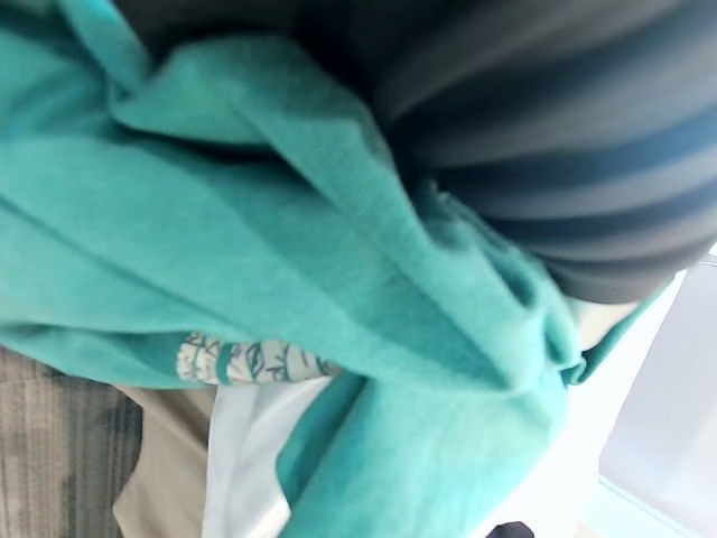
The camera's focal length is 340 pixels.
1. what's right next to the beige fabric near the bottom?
a piece of white fabric is right beside it.
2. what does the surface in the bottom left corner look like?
brownish-grey wood grain
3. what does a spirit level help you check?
it helps you check whether a surface is perfectly horizontal or vertical.
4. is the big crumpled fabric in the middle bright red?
no, it's a teal green color.
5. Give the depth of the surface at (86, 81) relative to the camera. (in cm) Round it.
7 centimeters or so.
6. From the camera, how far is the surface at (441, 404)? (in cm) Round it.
It's 9 centimeters away.
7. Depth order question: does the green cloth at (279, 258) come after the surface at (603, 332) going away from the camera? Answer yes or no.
no
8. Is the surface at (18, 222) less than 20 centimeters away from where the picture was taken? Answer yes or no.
yes
